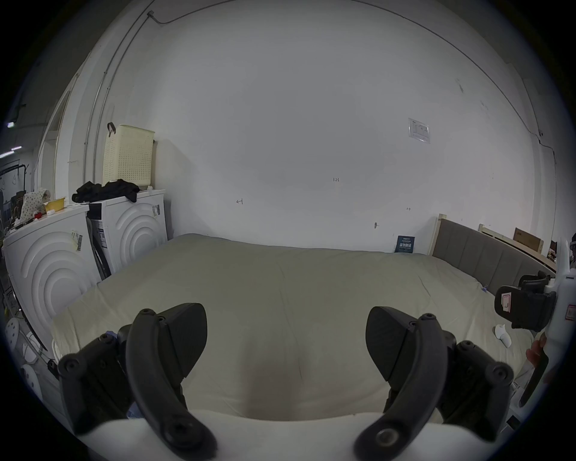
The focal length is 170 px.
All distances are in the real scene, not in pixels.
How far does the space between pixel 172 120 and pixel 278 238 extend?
1327 millimetres

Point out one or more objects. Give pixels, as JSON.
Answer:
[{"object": "cream laundry basket", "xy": [127, 156]}]

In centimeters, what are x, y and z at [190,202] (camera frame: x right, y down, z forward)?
(-75.7, -22.5, 116.9)

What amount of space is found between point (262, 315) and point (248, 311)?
0.049 meters

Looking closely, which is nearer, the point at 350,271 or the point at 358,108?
the point at 350,271

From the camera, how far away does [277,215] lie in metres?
1.151

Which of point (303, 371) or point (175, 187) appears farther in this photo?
point (175, 187)

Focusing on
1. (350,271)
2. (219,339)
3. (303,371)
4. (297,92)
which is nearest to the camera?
(303,371)

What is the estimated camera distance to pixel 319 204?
1116 mm

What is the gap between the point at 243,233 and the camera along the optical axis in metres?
1.199

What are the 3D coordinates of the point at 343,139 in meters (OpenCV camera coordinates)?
(0.366, -0.610, 0.994)

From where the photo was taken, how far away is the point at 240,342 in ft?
1.250

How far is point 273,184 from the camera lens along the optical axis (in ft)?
3.613

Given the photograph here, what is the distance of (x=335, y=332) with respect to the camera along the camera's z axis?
439 mm

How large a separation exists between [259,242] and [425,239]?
4.451 feet

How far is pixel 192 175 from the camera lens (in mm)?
1115

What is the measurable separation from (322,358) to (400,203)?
3.806 feet

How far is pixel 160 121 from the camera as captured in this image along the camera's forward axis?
0.990 meters
